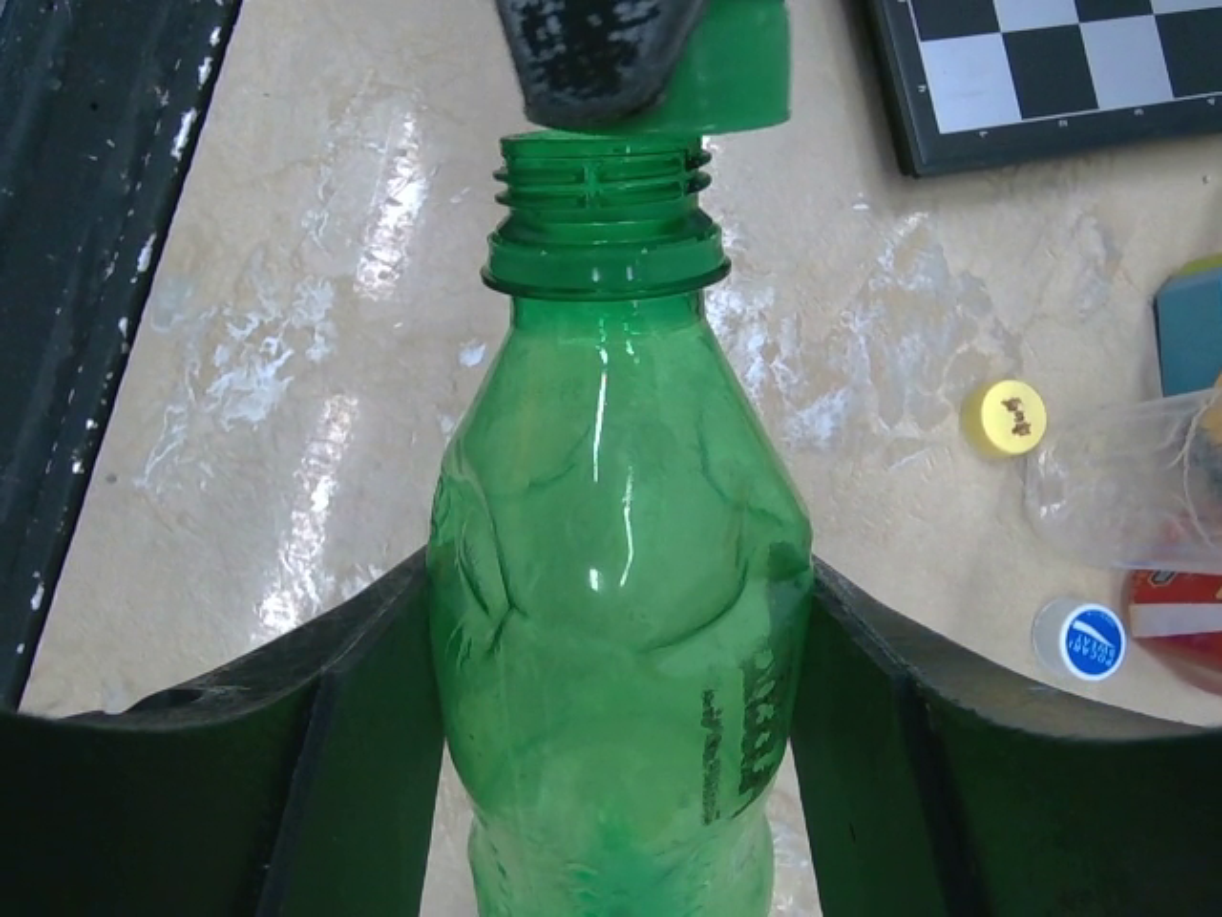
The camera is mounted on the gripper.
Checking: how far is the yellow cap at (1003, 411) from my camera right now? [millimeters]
286 millimeters

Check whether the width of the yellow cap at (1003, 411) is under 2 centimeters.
no

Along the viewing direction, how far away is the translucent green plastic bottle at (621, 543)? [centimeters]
9.4 centimeters

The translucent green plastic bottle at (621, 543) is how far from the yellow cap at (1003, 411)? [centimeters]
24.3 centimeters

